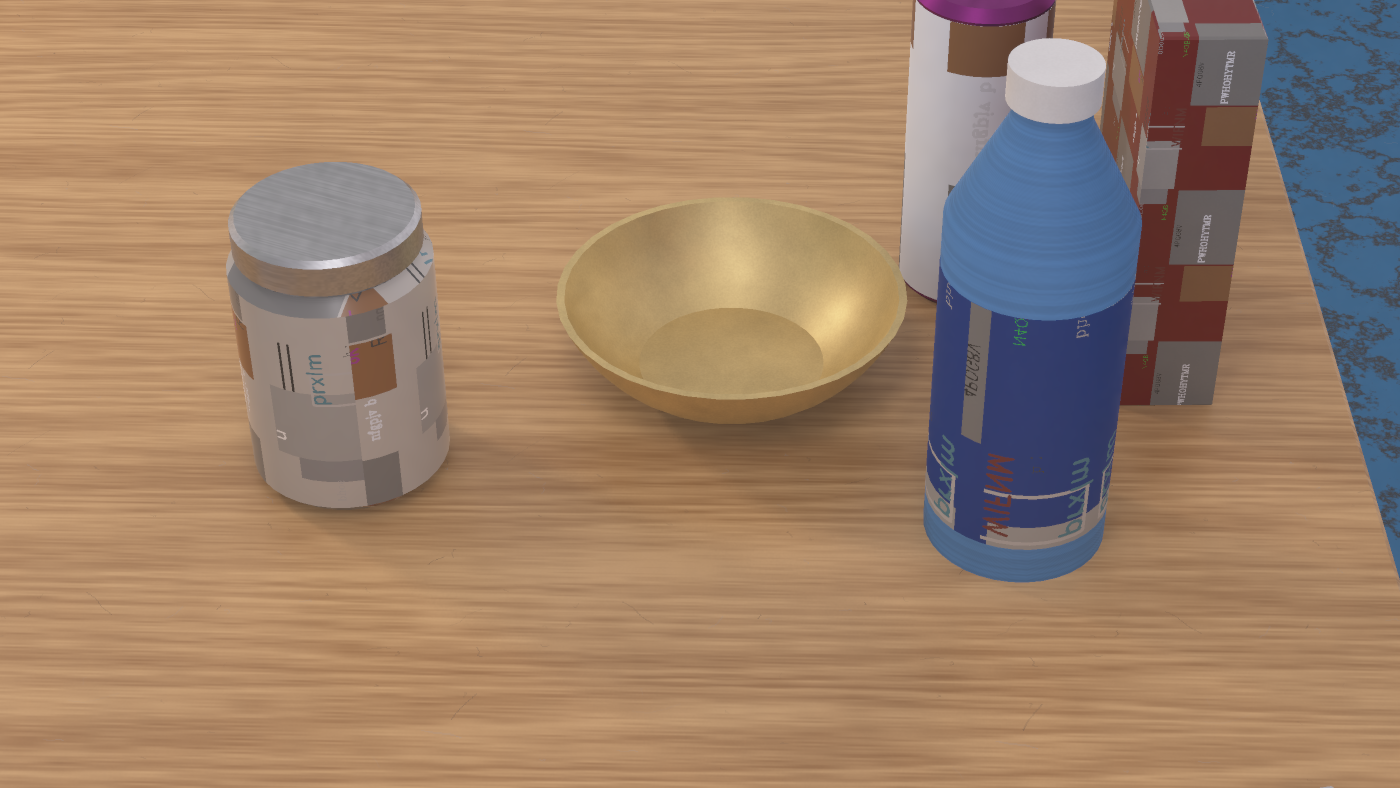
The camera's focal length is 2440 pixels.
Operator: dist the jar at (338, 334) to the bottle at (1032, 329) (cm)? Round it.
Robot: 23
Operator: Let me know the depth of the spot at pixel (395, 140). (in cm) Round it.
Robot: 107
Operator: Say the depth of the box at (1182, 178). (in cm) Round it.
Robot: 86
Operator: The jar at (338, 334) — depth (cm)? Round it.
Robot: 82
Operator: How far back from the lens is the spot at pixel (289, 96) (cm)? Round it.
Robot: 110
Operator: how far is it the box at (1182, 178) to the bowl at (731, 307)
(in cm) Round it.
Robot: 19
